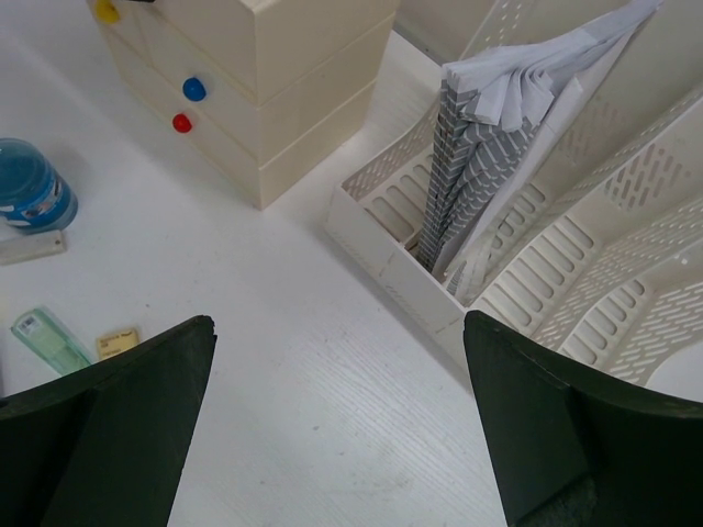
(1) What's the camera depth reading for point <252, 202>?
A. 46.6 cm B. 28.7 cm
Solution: A.
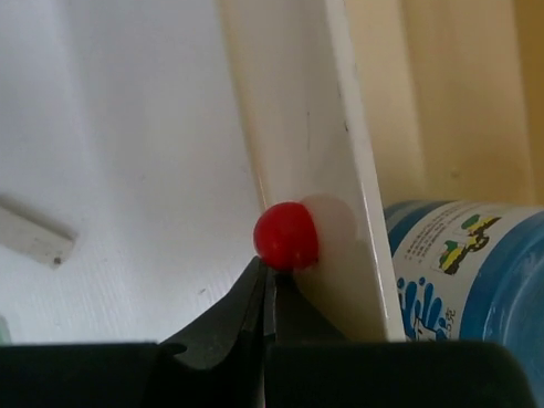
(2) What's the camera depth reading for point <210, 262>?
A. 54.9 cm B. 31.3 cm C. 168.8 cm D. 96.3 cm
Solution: B.
